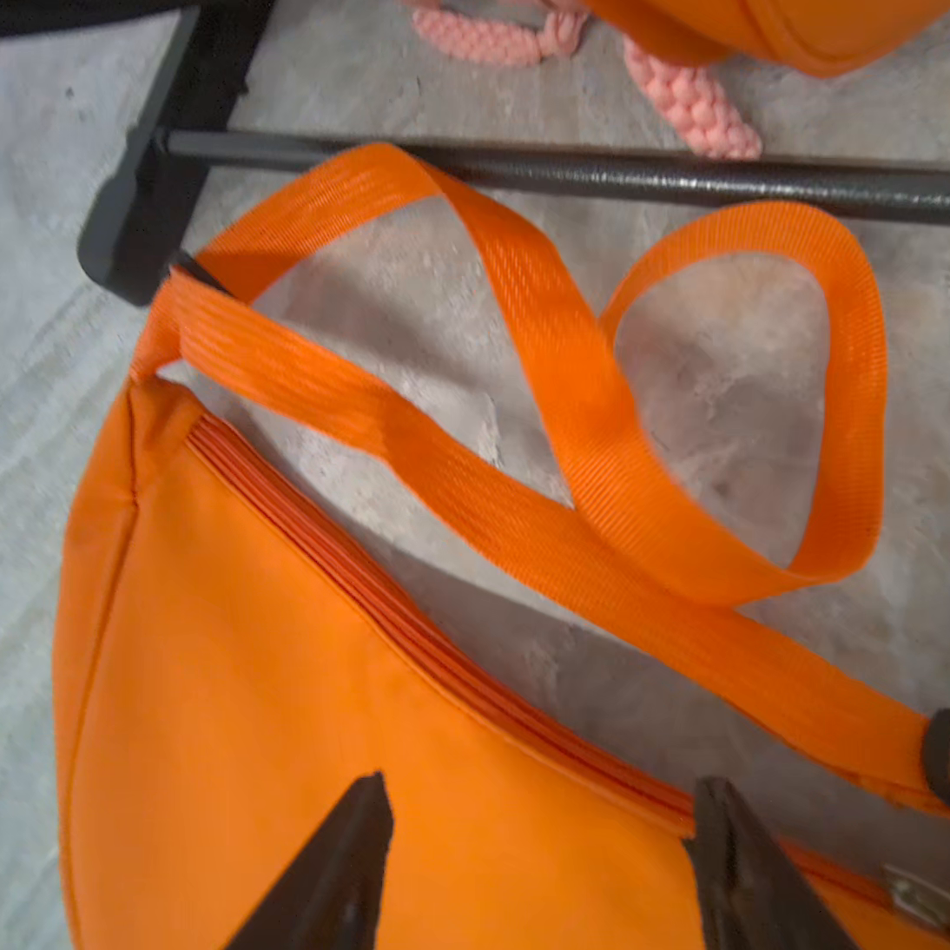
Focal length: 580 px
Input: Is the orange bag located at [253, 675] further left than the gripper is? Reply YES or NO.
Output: YES
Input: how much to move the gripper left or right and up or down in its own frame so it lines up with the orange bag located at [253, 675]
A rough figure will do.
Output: Move 10 centimetres to the left and 5 centimetres down.
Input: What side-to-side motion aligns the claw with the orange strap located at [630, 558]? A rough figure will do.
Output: My estimate is 2 centimetres to the right.
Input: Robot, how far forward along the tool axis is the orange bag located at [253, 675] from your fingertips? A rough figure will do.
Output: 8 centimetres in the pointing direction.
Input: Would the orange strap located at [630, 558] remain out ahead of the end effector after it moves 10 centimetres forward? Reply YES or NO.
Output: NO
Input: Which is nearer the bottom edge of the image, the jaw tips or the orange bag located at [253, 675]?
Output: The jaw tips are nearer the bottom of the image than the orange bag located at [253, 675].
